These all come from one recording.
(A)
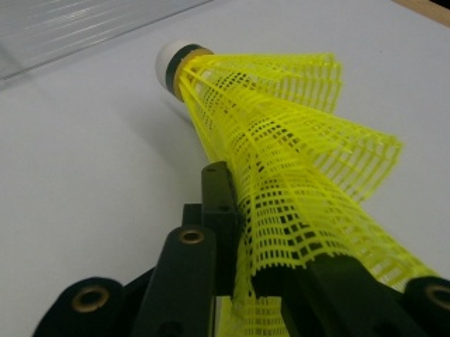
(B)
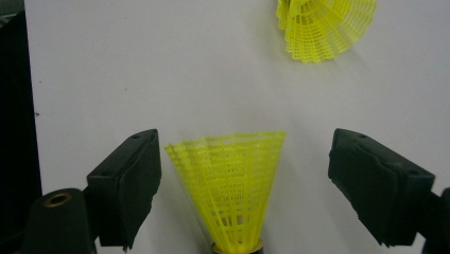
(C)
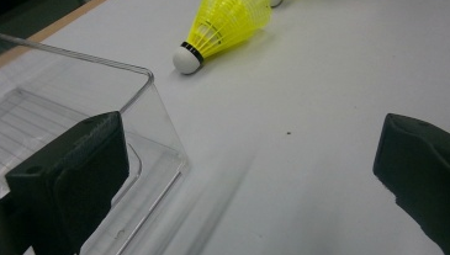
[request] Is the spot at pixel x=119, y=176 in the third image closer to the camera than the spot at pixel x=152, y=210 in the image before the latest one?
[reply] Yes.
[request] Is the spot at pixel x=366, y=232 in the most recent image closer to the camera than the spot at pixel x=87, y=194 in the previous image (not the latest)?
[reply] No.
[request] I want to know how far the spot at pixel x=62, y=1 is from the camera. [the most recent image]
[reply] 160.4 cm.
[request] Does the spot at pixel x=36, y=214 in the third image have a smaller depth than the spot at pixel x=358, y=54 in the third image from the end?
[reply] Yes.
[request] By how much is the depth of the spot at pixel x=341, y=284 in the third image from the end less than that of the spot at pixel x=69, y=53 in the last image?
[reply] 11.8 cm.
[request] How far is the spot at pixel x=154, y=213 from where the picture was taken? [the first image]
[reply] 13.2 cm.
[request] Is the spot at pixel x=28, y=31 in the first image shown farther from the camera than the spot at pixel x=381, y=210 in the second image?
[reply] Yes.
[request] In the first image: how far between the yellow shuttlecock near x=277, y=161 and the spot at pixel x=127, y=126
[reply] 9.7 cm.
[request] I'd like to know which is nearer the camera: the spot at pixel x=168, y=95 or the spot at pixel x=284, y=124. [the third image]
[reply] The spot at pixel x=284, y=124.
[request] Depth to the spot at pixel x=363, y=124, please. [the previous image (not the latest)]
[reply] 17.2 cm.
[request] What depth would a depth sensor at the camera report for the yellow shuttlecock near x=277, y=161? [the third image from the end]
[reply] 8.9 cm.
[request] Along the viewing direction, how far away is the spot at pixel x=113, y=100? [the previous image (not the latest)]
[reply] 16.1 cm.
